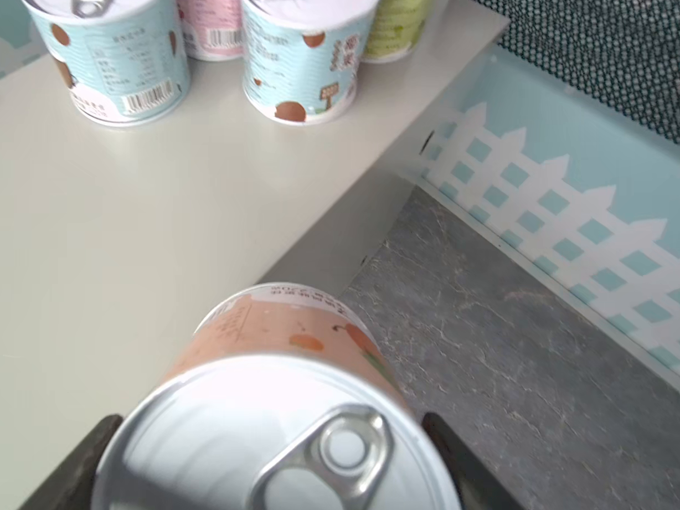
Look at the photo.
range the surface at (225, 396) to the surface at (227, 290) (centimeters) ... 10.4
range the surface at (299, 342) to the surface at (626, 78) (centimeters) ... 32.1
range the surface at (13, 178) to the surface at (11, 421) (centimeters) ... 11.7
